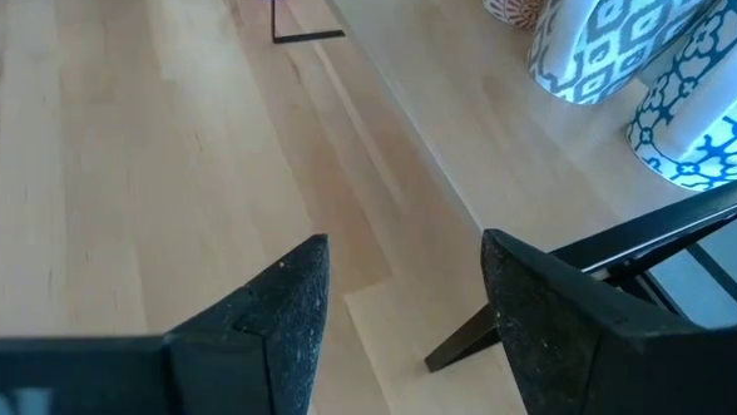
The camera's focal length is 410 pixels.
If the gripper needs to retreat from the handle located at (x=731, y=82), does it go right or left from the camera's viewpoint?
left

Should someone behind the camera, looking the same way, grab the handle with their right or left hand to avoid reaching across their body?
right

